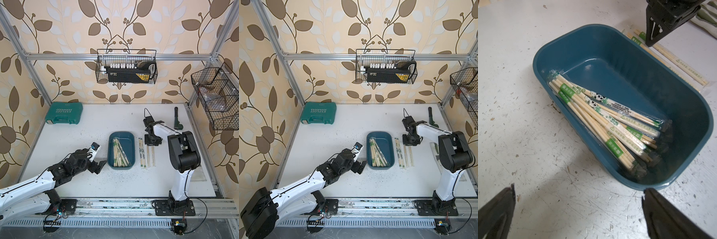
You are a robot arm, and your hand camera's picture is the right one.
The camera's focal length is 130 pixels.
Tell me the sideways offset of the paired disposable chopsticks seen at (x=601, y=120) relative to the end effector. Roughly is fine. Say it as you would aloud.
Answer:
four centimetres right
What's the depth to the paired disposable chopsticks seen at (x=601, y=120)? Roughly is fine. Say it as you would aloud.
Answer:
twenty-three centimetres
